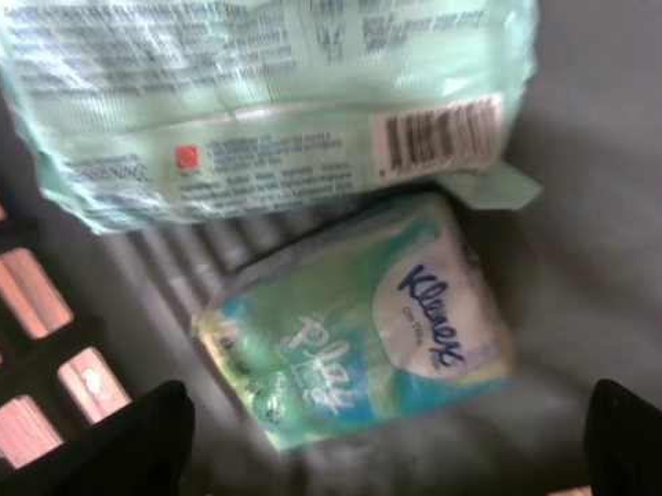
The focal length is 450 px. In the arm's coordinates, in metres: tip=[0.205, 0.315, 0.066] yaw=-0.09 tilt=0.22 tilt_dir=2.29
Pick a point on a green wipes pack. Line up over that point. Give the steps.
Green wipes pack: at (235, 108)
Going straight down, the gripper lands at: (378, 362)
Offset right in the image ≈ -0.034 m
Offset up in the image ≈ 0.060 m
Image right, in the arm's axes = (cos(yaw), sin(yaw)) = (cos(-0.09), sin(-0.09)) = (0.996, -0.090)
Image up, in the arm's axes = (-sin(yaw), cos(yaw)) = (0.090, 0.996)
Move = offset right × image right + offset up × image up = -0.034 × (0.996, -0.090) + 0.060 × (0.090, 0.996) = (-0.028, 0.063) m
Goal = tip + move = (0.205, 0.315) + (-0.028, 0.063) = (0.177, 0.378) m
Length of the move = √((-0.028)² + 0.063²) = 0.069 m
Lined up already (within 0.02 m)? 0.069 ≥ 0.02, so no
